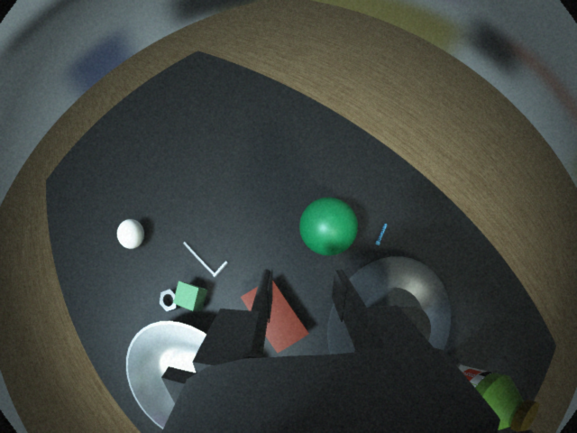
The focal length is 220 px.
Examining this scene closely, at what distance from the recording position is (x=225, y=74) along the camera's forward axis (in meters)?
0.426

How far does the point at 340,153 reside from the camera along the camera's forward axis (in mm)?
323

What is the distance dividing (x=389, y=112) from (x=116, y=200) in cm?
182.1

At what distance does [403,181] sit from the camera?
30.4 centimetres

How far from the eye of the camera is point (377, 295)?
0.239 m

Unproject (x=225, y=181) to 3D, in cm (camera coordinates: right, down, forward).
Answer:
(-9.3, -5.1, 30.7)

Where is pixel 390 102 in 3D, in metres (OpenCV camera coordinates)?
(0.880, -0.981, 1.534)

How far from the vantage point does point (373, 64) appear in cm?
179.9

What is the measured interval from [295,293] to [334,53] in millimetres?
2533

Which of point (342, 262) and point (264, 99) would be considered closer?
point (342, 262)

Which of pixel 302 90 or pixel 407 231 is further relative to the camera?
pixel 302 90

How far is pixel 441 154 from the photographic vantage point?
4.343 ft

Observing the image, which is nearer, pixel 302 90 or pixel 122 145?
pixel 122 145

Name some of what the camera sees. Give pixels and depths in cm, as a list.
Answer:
- nut [166, 300]: 23.8 cm
- hex key [204, 263]: 25.8 cm
- ball [328, 226]: 21.1 cm
- bolt [380, 235]: 26.7 cm
- block [280, 321]: 21.5 cm
- cube [189, 296]: 21.9 cm

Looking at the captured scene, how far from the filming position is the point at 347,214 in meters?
0.217

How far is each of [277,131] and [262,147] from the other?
42 millimetres

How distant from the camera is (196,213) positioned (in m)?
0.289

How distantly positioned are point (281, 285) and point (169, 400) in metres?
0.226
